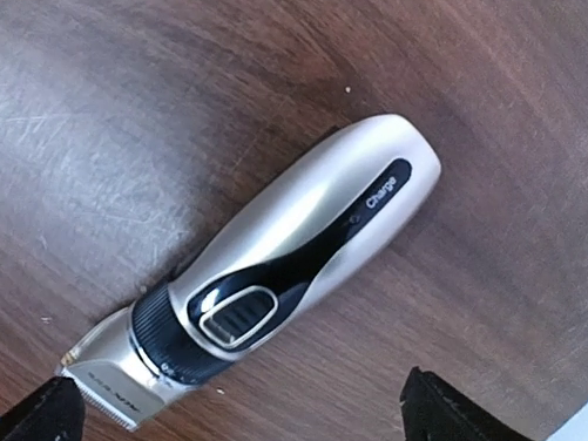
1. check: width of the silver-and-black electric clipper at pixel [336, 208] < 0.07 metres?
yes
2. How much distance separates the camera from the silver-and-black electric clipper at pixel [336, 208] (m)?
0.10 metres
